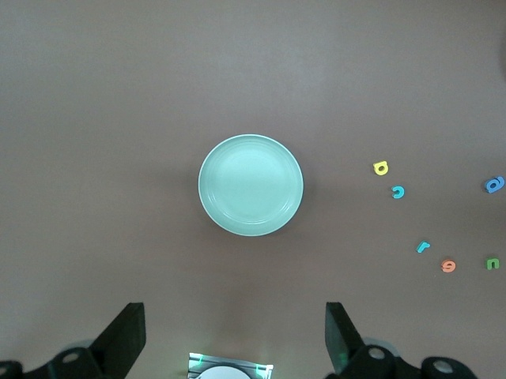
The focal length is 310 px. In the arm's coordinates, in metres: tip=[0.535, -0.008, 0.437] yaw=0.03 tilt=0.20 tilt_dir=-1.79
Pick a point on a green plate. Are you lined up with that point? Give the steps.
Green plate: pixel (250, 177)
Where the gripper would land: (260, 162)
Gap right in the image ≈ -0.022 m
Gap up in the image ≈ -0.029 m
Image right, in the arm's axes = (cos(yaw), sin(yaw)) = (cos(0.03), sin(0.03)) = (1.000, 0.030)
Image up, in the arm's axes = (-sin(yaw), cos(yaw)) = (-0.030, 1.000)
Move = gap right × image right + gap up × image up = -0.022 × (1.000, 0.030) + (-0.029) × (-0.030, 1.000) = (-0.021, -0.030) m
Goal = tip + move = (0.535, -0.008) + (-0.021, -0.030) = (0.514, -0.038) m
Length of the move = √((-0.021)² + (-0.030)²) = 0.037 m
Lined up (within 0.02 m)? 0.037 ≥ 0.02, so no
